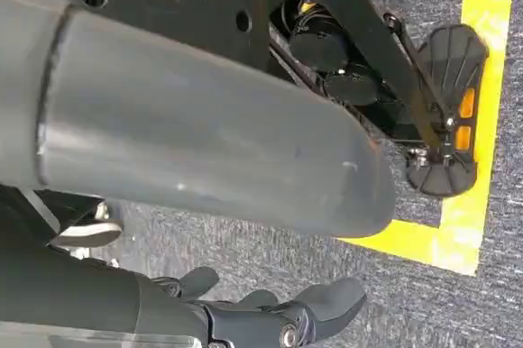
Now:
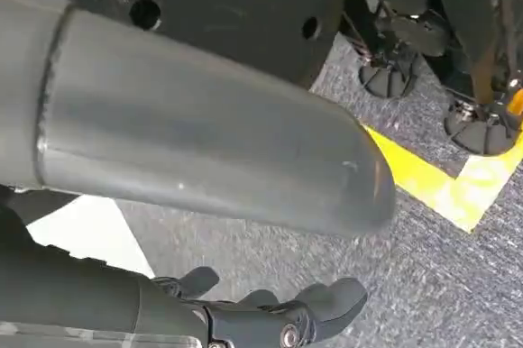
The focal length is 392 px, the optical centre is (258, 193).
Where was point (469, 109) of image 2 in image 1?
[423, 154]
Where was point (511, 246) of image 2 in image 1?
[520, 274]
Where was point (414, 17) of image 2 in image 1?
[341, 72]
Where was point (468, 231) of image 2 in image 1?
[473, 274]
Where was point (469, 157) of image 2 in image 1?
[442, 202]
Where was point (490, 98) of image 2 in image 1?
[437, 141]
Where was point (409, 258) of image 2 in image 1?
[428, 325]
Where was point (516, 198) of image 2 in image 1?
[501, 226]
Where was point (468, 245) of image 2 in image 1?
[479, 289]
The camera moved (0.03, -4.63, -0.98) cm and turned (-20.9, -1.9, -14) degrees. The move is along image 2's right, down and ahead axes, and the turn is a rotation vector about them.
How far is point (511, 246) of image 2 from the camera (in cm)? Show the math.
In image 1: (520, 274)
Lens distortion: small
With the camera's turn undone = (520, 274) rotated by (20.9, 1.9, 14) degrees = (519, 193)
Shift in y = 193 - 246 = -53 px
Pixels from centre = 193 - 193 = 0 px
Depth = (focal length * move down - pixels from centre * move ahead) / shift = (392 * (-4.63) - 0 * (-0.98)) / (-53) = (-1814.96 - 0) / (-53) = -1814.96 / (-53) = 34.2 cm
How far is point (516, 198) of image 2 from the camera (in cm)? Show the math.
In image 1: (501, 226)
Lens distortion: small
With the camera's turn undone = (501, 226) rotated by (20.9, 1.9, 14) degrees = (524, 144)
Shift in y = 144 - 198 = -54 px
Pixels from centre = 144 - 193 = -49 px
Depth = (focal length * move down - pixels from centre * move ahead) / shift = (392 * (-4.63) - (-49) * (-0.98)) / (-54) = (-1814.96 - 48.02) / (-54) = -1862.98 / (-54) = 34.5 cm
